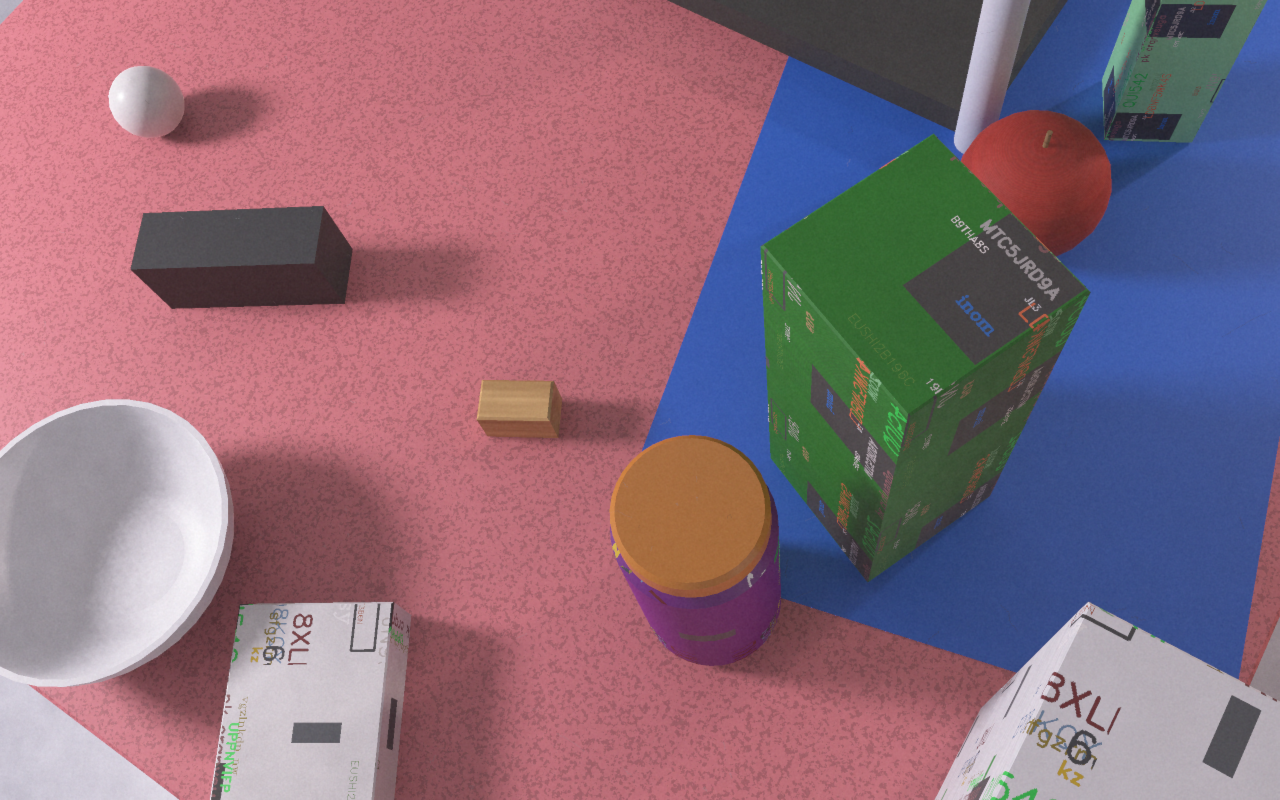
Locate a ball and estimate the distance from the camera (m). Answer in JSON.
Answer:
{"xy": [146, 101], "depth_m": 0.643}

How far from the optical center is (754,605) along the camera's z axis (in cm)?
44.0

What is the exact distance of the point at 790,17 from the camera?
63.3 centimetres

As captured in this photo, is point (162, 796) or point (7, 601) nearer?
point (7, 601)

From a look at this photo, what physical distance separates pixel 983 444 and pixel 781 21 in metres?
0.302

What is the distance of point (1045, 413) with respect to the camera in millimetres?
546

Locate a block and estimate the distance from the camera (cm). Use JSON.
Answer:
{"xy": [519, 408], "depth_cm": 55.3}

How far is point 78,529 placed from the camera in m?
0.578

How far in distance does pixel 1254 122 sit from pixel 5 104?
706 mm

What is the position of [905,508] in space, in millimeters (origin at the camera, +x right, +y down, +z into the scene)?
(102, 42, 445)

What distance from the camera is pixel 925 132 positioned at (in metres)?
0.615

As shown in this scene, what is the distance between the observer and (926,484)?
0.433 metres

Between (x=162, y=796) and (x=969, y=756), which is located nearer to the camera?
(x=969, y=756)

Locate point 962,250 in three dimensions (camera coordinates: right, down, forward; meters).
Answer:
(0.101, -0.047, 0.363)

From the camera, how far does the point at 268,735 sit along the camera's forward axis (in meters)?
0.502

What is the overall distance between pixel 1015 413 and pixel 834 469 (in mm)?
72

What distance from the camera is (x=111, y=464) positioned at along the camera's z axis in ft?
1.900

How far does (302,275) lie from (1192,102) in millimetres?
448

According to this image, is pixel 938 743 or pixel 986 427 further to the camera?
pixel 938 743
